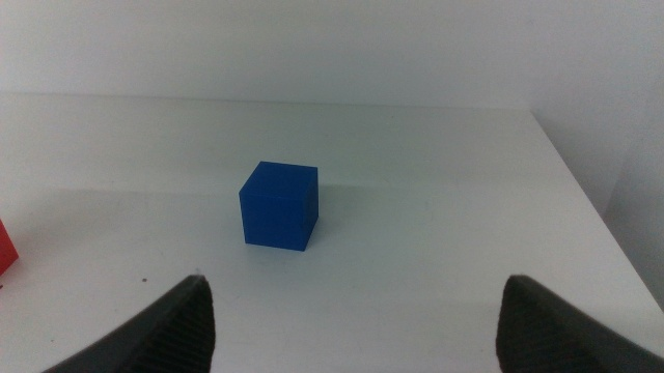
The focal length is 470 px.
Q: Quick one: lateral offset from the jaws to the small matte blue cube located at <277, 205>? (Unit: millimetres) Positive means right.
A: -49
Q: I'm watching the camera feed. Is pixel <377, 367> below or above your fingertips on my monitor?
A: below
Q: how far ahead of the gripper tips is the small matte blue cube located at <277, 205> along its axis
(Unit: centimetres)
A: 22.9
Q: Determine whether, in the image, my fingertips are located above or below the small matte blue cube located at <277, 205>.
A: below
